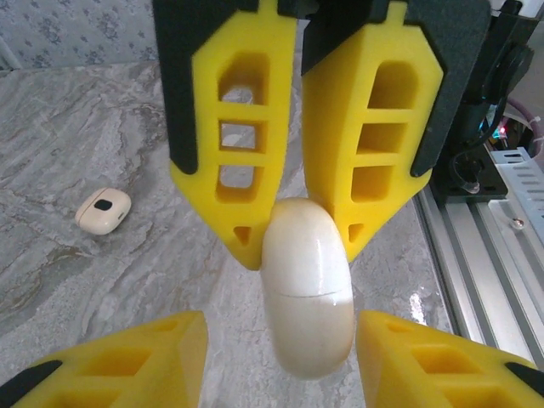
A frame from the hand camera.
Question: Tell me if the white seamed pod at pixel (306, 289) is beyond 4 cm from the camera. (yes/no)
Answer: Yes

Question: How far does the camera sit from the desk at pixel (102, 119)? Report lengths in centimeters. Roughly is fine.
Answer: 47 cm.

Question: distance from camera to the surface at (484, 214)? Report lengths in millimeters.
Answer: About 321 mm.

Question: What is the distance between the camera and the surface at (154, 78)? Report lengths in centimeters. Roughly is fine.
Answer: It's roughly 53 cm from the lens.

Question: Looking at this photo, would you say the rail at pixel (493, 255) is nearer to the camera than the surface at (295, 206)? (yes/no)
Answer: No

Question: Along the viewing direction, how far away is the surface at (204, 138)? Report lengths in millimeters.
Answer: 73 mm.

